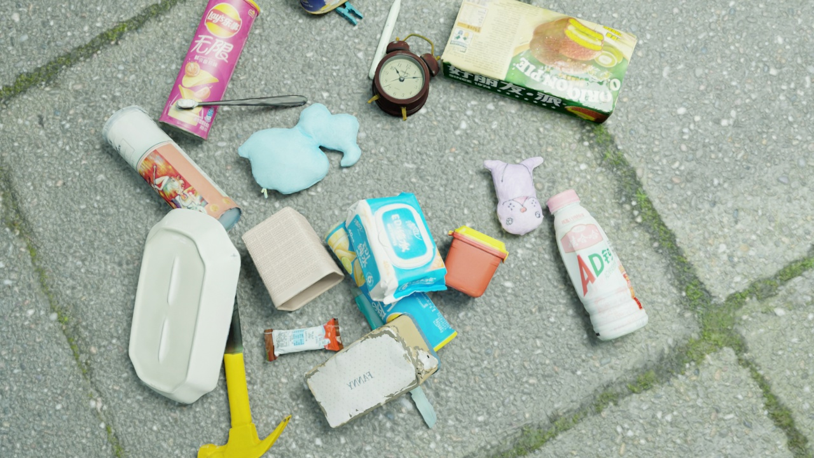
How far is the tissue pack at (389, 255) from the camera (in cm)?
72.8
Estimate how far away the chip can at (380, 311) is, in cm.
77.8
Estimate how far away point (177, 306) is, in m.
0.759
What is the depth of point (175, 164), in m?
0.788
